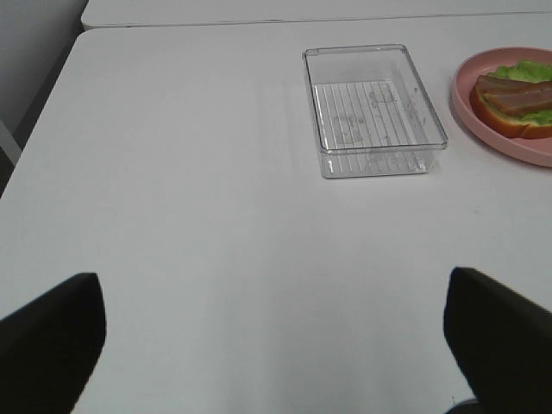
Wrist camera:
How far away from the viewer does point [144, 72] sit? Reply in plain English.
I'd estimate 0.613 meters.

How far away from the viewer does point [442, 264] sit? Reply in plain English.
I'd estimate 0.406 meters.

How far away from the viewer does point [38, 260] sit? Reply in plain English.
I'd estimate 0.416 meters.

